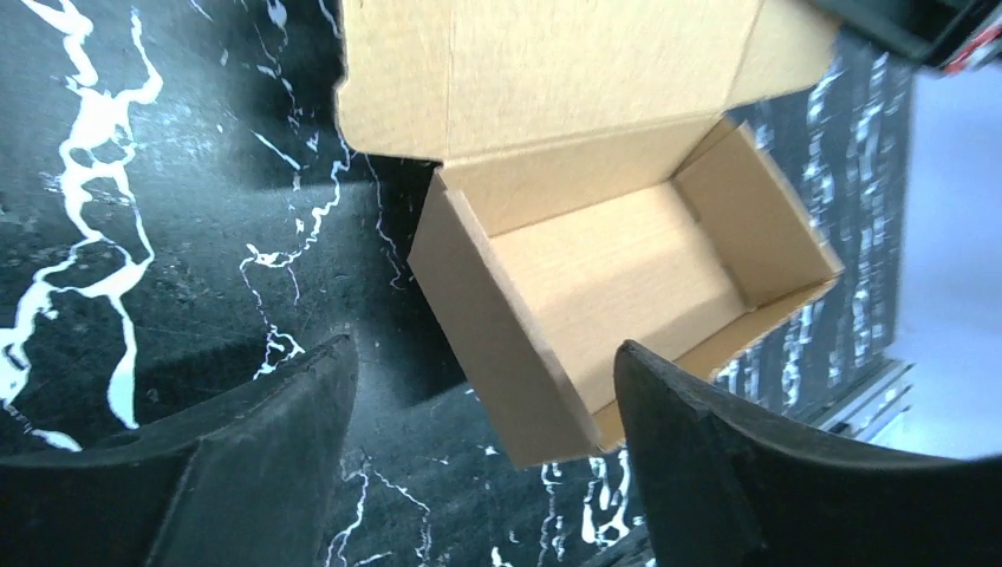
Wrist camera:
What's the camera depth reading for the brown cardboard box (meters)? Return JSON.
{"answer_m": 0.242}

